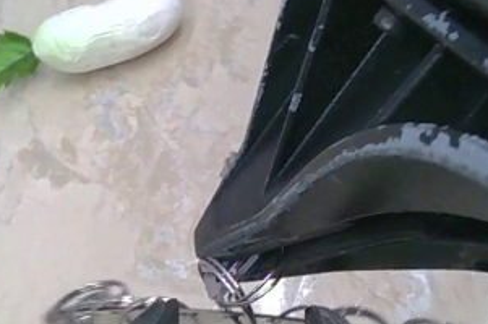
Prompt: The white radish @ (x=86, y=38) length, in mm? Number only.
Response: 128

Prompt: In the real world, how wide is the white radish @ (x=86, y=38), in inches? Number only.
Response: 2.0

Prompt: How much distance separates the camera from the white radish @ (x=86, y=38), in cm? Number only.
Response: 52.0

